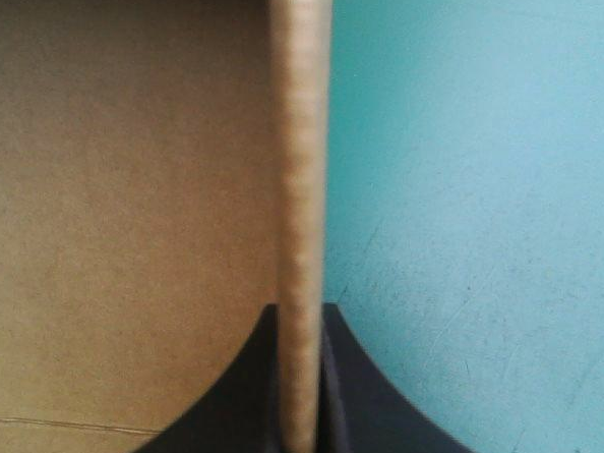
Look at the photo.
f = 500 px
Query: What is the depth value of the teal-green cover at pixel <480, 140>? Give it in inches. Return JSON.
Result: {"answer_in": 16.2}
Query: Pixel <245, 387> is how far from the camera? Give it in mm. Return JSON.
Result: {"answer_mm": 83}
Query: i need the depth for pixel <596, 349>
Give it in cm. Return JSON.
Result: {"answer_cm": 34.0}
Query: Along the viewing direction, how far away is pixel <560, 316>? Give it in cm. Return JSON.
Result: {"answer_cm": 35.3}
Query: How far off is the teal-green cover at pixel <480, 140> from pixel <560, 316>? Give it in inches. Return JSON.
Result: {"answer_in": 5.8}
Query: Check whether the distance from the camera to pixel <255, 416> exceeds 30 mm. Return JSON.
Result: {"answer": true}
